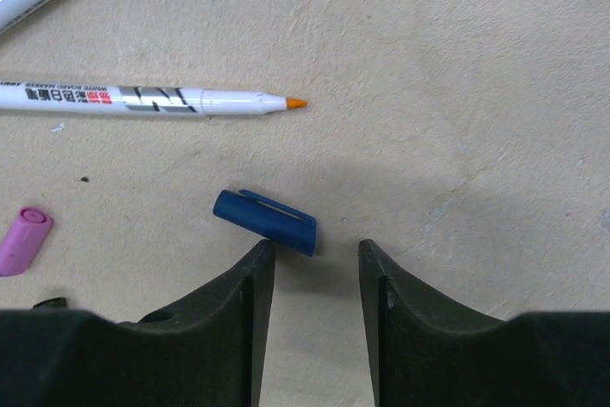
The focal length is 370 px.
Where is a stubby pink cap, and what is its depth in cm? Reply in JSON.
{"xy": [32, 225], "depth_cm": 14.4}
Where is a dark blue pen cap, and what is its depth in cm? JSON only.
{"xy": [285, 225], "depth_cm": 14.2}
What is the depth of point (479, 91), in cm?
13.1
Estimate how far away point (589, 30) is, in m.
0.123
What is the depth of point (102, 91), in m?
0.126
